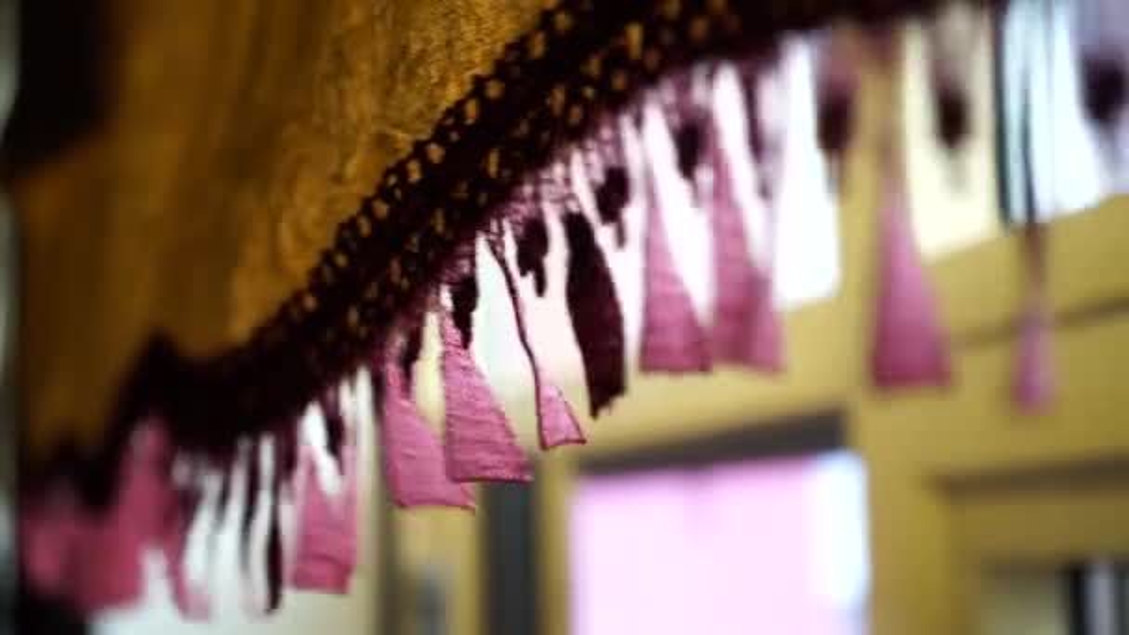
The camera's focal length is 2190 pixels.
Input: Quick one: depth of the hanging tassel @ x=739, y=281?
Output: 22.0 inches
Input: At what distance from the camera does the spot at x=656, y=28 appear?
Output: 19.0 inches
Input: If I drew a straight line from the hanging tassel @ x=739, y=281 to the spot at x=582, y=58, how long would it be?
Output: 3.8 inches
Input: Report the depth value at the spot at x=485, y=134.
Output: 19.6 inches
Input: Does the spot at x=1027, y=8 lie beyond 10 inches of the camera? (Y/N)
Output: Y
